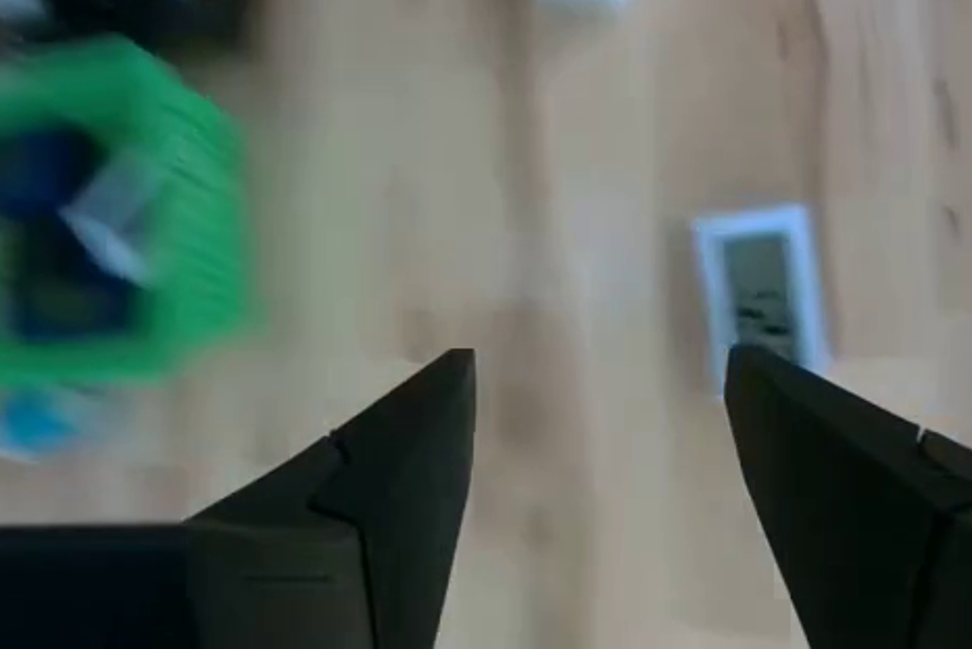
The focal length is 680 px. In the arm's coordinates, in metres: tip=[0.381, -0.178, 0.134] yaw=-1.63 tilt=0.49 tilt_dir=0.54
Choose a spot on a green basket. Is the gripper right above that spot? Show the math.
Green basket: at (94, 84)
Spot straight below the gripper: (695, 334)
Gap right in the image ≈ -0.206 m
Gap up in the image ≈ 0.090 m
Image right, in the arm's axes = (cos(yaw), sin(yaw)) = (cos(-1.63), sin(-1.63)) = (-0.059, -0.998)
Image up, in the arm's axes = (-sin(yaw), cos(yaw)) = (0.998, -0.059)
Move = gap right × image right + gap up × image up = -0.206 × (-0.059, -0.998) + 0.090 × (0.998, -0.059) = (0.102, 0.200) m
Target = tip + move = (0.381, -0.178) + (0.102, 0.200) = (0.483, 0.022) m
Length of the move = √(0.102² + 0.200²) = 0.225 m
Lined up (within 0.02 m)? 0.225 ≥ 0.02, so no
